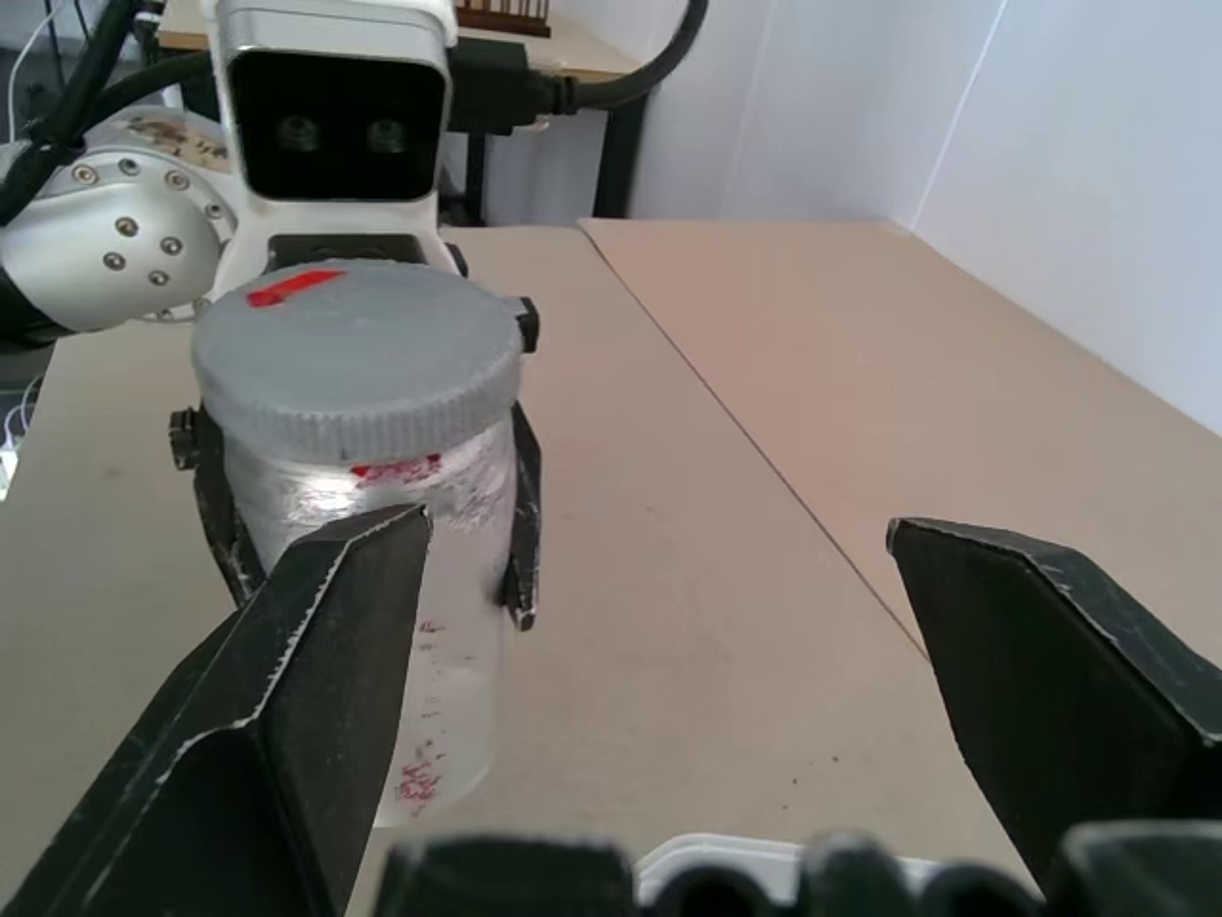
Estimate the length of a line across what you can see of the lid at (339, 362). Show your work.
Physical size ≈ 4.9 cm
Opposite edges: (195, 362), (518, 362)
Size in pixels = 518 - 195 = 323 px
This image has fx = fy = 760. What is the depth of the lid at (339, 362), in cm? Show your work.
Depth = focal length * physical size / size in pixels = 760 * 4.9 / 323 = 11.5 cm
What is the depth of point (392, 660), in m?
0.09
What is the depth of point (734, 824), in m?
0.27
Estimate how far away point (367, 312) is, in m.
0.13
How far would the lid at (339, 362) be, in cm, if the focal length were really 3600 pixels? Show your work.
Depth = focal length * physical size / size in pixels = 3600 * 4.9 / 323 = 54.6 cm
